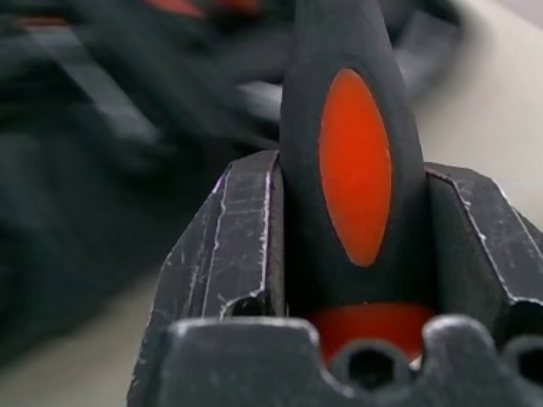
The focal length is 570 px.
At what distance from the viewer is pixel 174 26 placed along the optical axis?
257mm

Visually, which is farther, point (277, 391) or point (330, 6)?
point (330, 6)

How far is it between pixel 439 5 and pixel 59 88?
0.180 metres

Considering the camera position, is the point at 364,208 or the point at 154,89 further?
the point at 154,89

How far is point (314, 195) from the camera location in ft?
0.262

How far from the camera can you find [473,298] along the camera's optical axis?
0.065 m

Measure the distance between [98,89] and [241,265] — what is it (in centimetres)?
19.9

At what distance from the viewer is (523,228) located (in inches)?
2.64

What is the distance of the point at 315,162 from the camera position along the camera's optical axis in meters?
0.081

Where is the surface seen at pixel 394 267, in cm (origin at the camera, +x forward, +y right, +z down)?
(7.7, 1.7, 0.9)

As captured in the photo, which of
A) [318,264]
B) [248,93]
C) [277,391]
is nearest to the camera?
[277,391]

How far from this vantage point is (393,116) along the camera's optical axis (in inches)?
3.25

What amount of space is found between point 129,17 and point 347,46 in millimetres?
196

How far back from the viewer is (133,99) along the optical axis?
235 mm

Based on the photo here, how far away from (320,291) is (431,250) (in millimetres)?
17

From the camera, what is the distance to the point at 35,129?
231 mm

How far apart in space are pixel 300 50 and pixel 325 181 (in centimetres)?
2.3

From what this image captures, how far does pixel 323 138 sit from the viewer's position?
82mm

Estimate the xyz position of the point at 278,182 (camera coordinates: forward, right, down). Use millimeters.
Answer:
(81, 1, -3)

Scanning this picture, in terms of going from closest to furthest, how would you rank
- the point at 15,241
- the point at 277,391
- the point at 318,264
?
the point at 277,391 < the point at 318,264 < the point at 15,241

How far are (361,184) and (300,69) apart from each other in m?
0.022

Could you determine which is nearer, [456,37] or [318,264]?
[318,264]

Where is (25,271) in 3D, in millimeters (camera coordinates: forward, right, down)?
(193, -80, 22)
